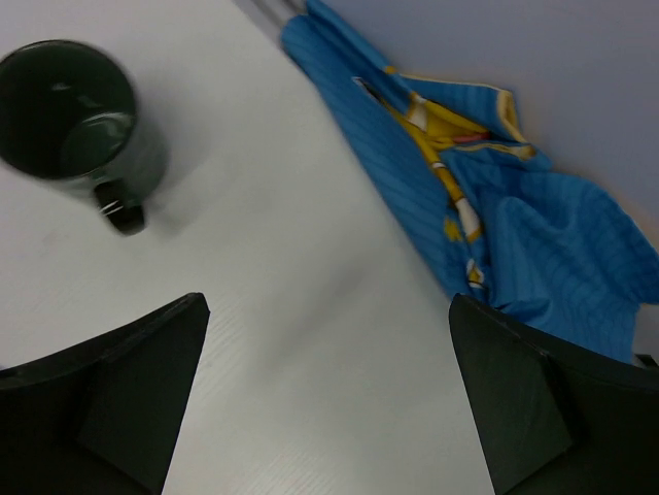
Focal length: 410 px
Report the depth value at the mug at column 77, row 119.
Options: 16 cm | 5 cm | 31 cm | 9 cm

31 cm

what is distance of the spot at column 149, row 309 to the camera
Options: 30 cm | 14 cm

30 cm

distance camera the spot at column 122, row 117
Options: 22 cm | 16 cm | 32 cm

32 cm

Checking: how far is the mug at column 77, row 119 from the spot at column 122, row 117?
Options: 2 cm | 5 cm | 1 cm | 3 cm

3 cm

